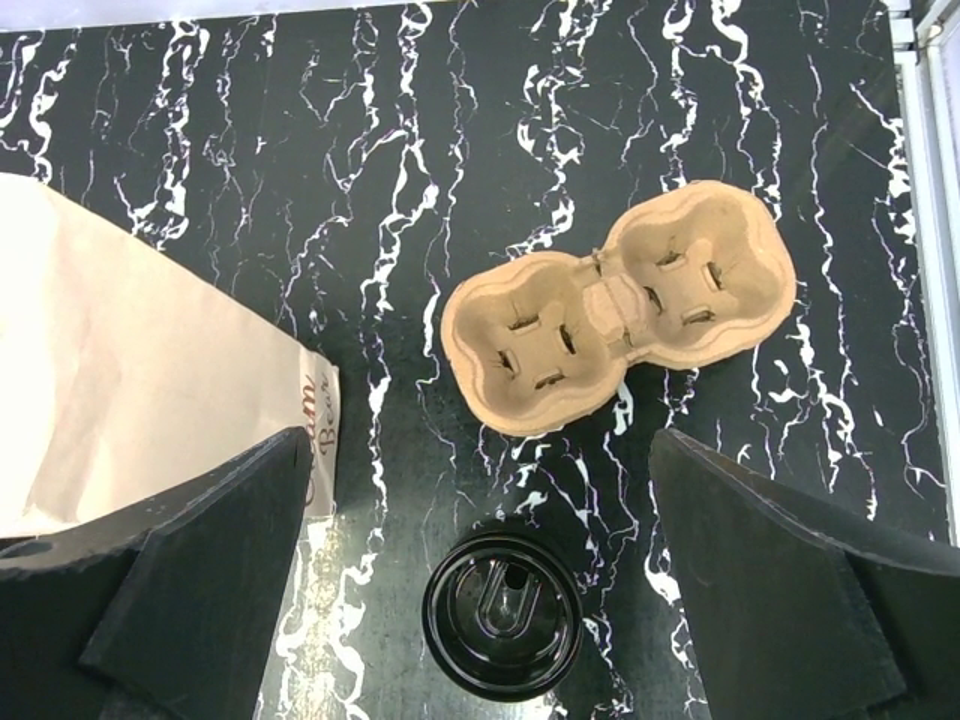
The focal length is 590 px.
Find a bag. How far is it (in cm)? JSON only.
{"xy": [141, 378], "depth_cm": 23.4}
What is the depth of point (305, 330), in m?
0.46
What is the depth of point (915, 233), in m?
0.41
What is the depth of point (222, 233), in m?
0.48
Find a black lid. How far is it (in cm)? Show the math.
Position in the image: (501, 600)
Edge pixels: (423, 617), (581, 617)
Apparent size = 581 − 423 = 158 px
Actual size ≈ 8.7 cm
Distance from the camera = focal length × actual size / apparent size = 590 × 8.7 / 158 = 32.5 cm
